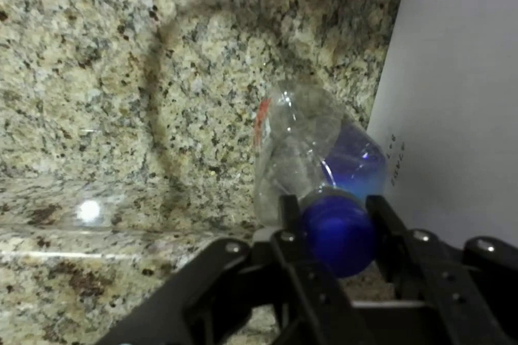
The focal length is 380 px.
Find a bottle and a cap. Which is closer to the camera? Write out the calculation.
Bottle: at (320, 162), depth: about 18.2 cm
Cap: at (338, 227), depth: about 14.2 cm
Compare the depths: 14.2 < 18.2
Closer to the camera: cap
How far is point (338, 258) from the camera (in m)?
0.15
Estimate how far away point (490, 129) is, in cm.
18.4
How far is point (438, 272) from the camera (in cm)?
10.0
